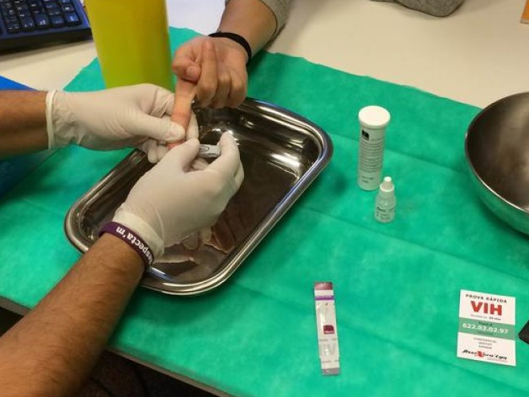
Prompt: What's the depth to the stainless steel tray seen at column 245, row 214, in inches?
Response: 40 inches

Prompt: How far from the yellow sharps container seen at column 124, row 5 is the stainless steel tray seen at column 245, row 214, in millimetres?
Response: 256 millimetres

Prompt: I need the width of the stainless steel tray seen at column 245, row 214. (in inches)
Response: 6 inches

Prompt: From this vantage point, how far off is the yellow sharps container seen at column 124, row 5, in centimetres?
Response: 100 centimetres

